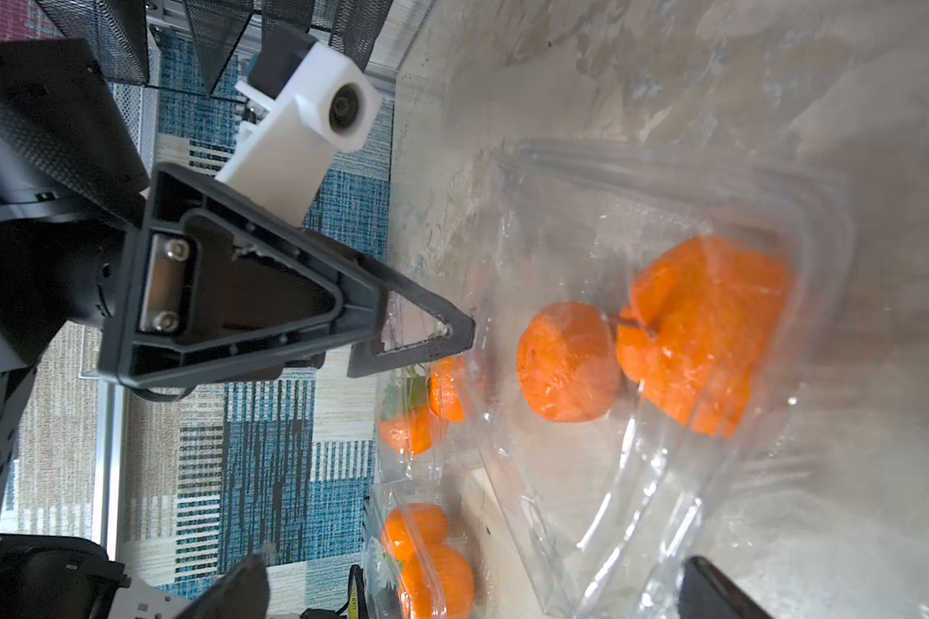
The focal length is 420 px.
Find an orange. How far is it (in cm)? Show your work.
Position in the image: (450, 561)
Edge pixels: (399, 594), (474, 587)
Size in pixels = √((474 − 399)² + (594 − 587)²) = 75 px
Actual size ≈ 6.2 cm
Depth = focal length × actual size ÷ size in pixels = 420 × 6.2 ÷ 75 = 34.7 cm
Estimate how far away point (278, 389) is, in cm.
74.5
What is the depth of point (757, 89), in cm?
16.0
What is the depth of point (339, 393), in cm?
79.0
